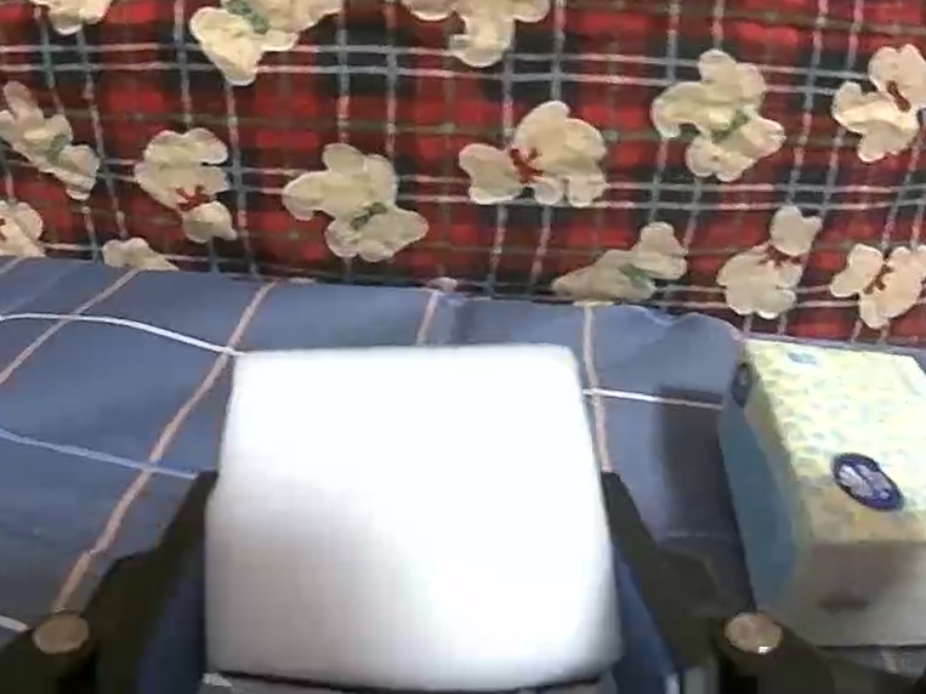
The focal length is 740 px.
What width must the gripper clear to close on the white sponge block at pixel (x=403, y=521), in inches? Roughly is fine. around 2 inches
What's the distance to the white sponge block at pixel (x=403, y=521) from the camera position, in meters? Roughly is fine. around 0.10 meters
